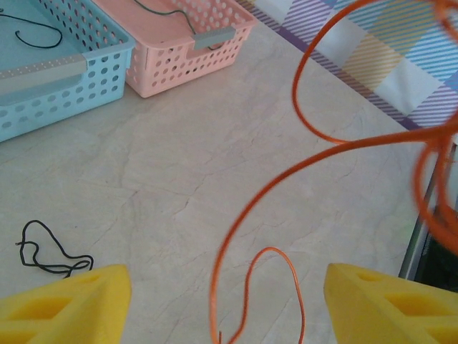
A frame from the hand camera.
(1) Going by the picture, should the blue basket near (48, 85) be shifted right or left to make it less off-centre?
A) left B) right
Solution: B
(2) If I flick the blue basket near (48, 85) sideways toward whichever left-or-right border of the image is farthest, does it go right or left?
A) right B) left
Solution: A
